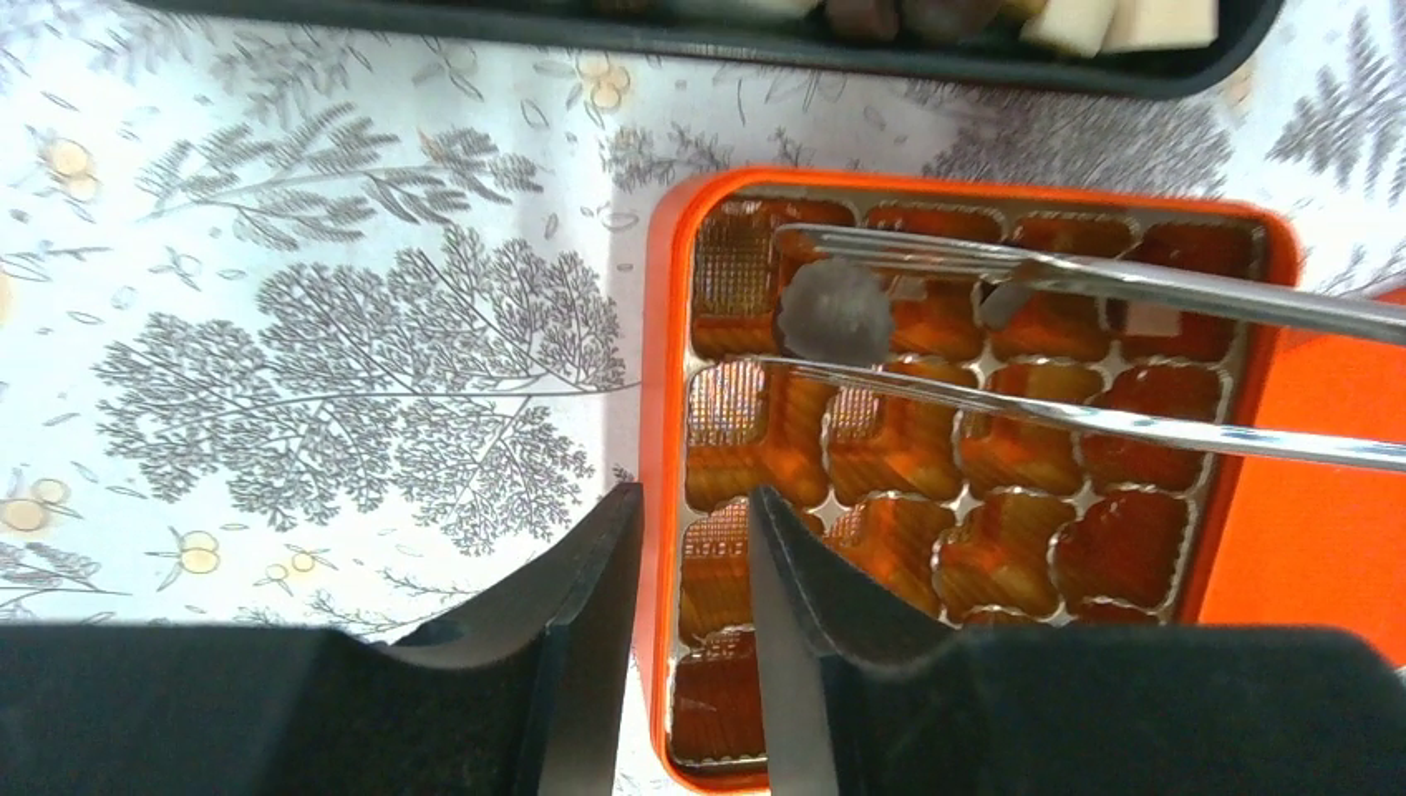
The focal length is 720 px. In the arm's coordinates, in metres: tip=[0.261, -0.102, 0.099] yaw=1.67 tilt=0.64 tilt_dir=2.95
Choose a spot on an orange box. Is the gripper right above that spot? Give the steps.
Orange box: at (886, 468)
Going straight down, the gripper lands at: (669, 444)
Error right in the image: about 0.075 m
Error up in the image: about -0.023 m
Image right, in the arm's axes = (cos(yaw), sin(yaw)) = (cos(1.67), sin(1.67)) = (-0.099, 0.995)
Image up, in the arm's axes = (-sin(yaw), cos(yaw)) = (-0.995, -0.099)
Move = error right * image right + error up * image up = 0.075 * (-0.099, 0.995) + (-0.023) * (-0.995, -0.099) = (0.015, 0.077) m
Target = tip + move = (0.261, -0.102) + (0.015, 0.077) = (0.276, -0.025) m
Length of the move = sqrt(0.015^2 + 0.077^2) = 0.078 m
Lined up (within 0.02 m)? 0.078 >= 0.02, so no
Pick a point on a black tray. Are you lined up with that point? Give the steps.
Black tray: at (1154, 75)
Going straight down, the gripper lands at: (669, 444)
Error right in the image: about 0.158 m
Error up in the image: about 0.100 m
Image right, in the arm's axes = (cos(yaw), sin(yaw)) = (cos(1.67), sin(1.67)) = (-0.099, 0.995)
Image up, in the arm's axes = (-sin(yaw), cos(yaw)) = (-0.995, -0.099)
Move = error right * image right + error up * image up = 0.158 * (-0.099, 0.995) + 0.100 * (-0.995, -0.099) = (-0.115, 0.147) m
Target = tip + move = (0.261, -0.102) + (-0.115, 0.147) = (0.146, 0.045) m
Length of the move = sqrt((-0.115)^2 + 0.147^2) = 0.187 m
Lined up (within 0.02 m)? 0.187 >= 0.02, so no
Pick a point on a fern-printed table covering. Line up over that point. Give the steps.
Fern-printed table covering: at (324, 219)
Going straight down, the gripper lands at: (669, 444)
Error right in the image: about -0.091 m
Error up in the image: about 0.056 m
Image right, in the arm's axes = (cos(yaw), sin(yaw)) = (cos(1.67), sin(1.67)) = (-0.099, 0.995)
Image up, in the arm's axes = (-sin(yaw), cos(yaw)) = (-0.995, -0.099)
Move = error right * image right + error up * image up = -0.091 * (-0.099, 0.995) + 0.056 * (-0.995, -0.099) = (-0.047, -0.096) m
Target = tip + move = (0.261, -0.102) + (-0.047, -0.096) = (0.214, -0.198) m
Length of the move = sqrt((-0.047)^2 + (-0.096)^2) = 0.107 m
Lined up to begin with (within 0.02 m)? 0.107 >= 0.02, so no
